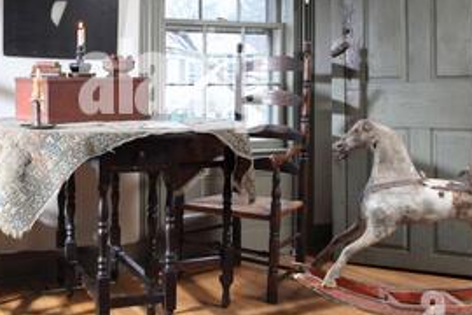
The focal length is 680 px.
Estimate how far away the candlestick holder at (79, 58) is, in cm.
313.5
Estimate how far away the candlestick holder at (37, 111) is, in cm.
283.1
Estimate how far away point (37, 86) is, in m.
2.912
